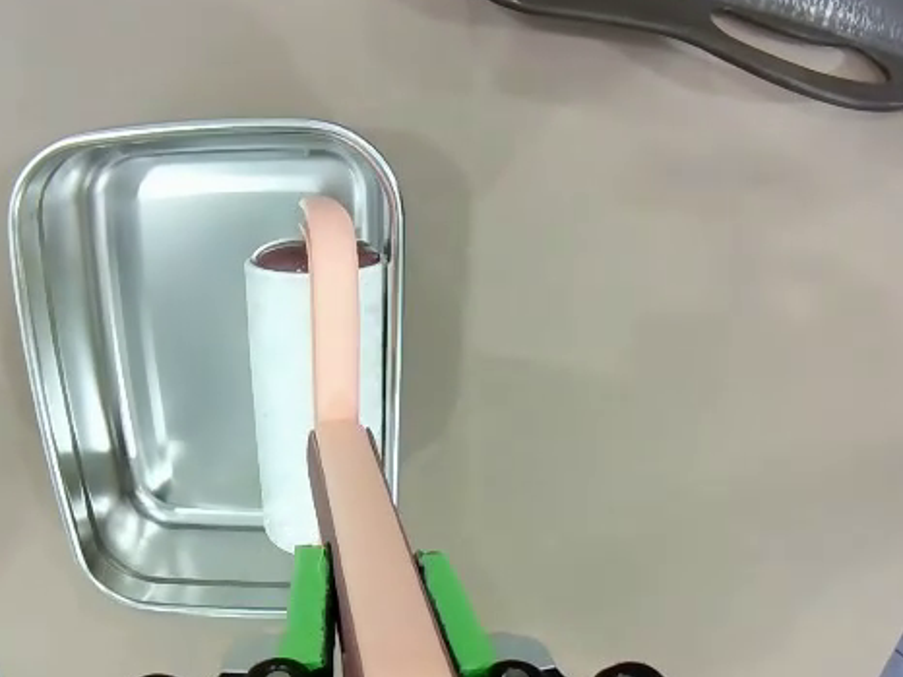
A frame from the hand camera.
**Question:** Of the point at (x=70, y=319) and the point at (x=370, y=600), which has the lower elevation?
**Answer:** point at (x=70, y=319)

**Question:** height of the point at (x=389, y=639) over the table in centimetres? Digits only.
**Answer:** 17.6

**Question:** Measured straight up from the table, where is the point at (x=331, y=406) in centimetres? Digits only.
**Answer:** 9.6

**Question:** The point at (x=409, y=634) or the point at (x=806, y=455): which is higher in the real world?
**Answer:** point at (x=409, y=634)

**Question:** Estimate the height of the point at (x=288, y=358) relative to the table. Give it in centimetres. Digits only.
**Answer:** 7.3

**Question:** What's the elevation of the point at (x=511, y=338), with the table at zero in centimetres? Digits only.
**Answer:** 0.0

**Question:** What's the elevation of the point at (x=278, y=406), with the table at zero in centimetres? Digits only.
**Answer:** 7.1

